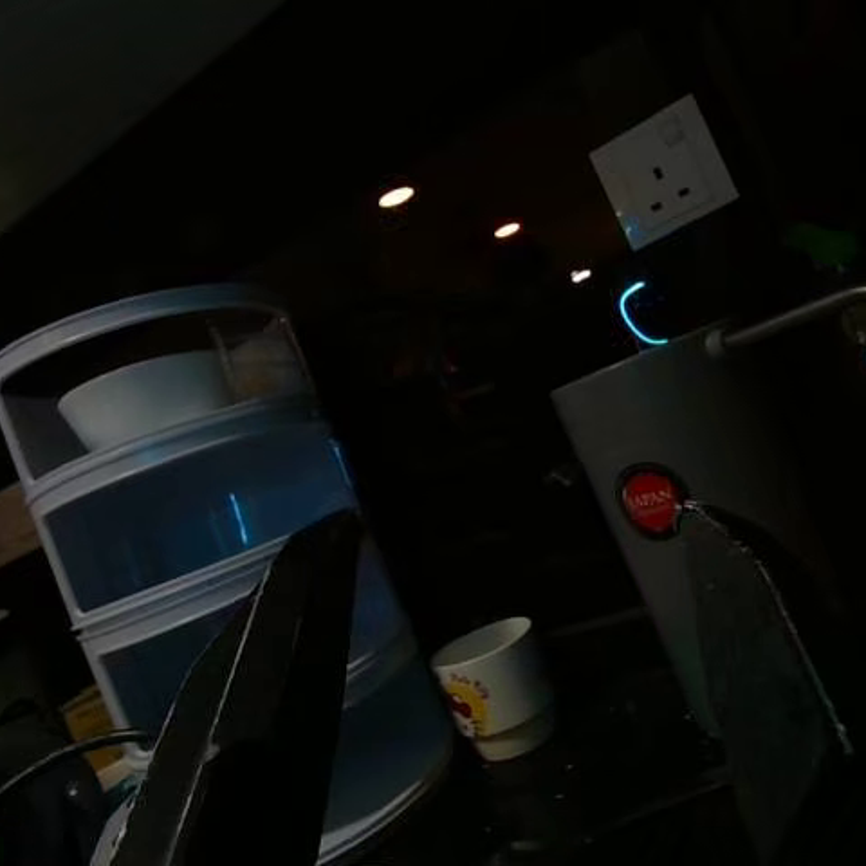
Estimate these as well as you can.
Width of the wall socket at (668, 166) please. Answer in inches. Looks like 3 inches.
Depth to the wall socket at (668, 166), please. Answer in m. Close to 0.57 meters.
